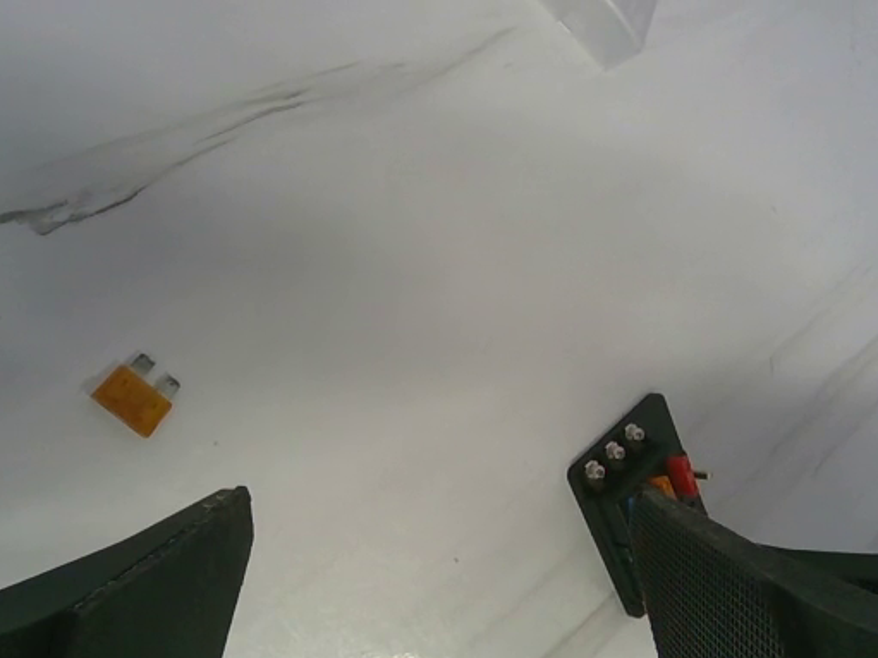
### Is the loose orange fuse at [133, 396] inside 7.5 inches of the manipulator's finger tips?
Yes.

